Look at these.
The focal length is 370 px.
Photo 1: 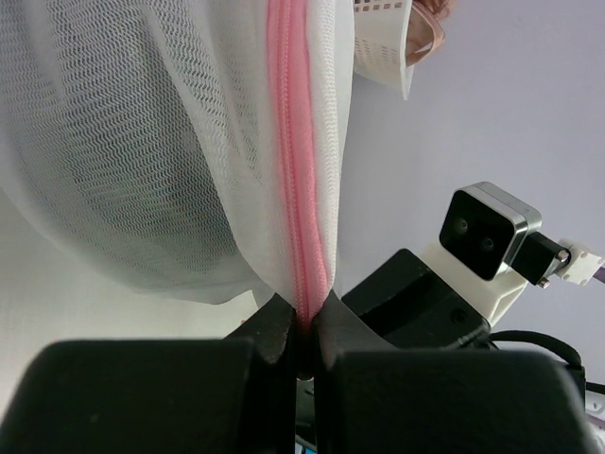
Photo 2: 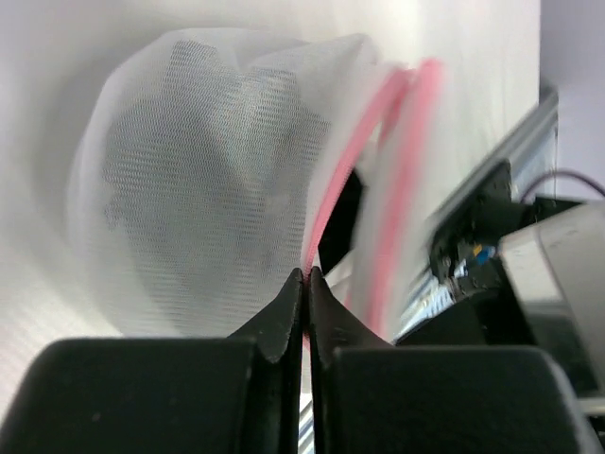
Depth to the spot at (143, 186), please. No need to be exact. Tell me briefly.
Depth: 16 cm.
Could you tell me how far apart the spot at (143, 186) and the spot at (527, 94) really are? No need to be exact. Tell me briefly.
Around 56 cm.
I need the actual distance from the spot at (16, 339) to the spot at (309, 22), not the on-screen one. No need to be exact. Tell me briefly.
About 25 cm.
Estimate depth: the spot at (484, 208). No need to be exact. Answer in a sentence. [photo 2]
The camera is 45 cm from the spot at (484, 208).
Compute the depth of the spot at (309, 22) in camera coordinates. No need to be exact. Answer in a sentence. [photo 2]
That's 25 cm.
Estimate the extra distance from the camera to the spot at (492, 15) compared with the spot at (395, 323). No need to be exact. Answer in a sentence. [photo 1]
It's 47 cm farther away.
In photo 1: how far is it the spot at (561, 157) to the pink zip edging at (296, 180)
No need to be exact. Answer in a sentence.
It's about 74 cm.
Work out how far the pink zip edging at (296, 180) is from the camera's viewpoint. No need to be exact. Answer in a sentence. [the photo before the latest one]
It's roughly 10 cm from the lens.
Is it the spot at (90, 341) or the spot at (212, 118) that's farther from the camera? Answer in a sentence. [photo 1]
The spot at (212, 118) sits farther back.
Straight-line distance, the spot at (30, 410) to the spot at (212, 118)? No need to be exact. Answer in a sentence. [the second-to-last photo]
That's roughly 10 cm.
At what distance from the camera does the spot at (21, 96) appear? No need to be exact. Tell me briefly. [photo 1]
About 12 cm from the camera.
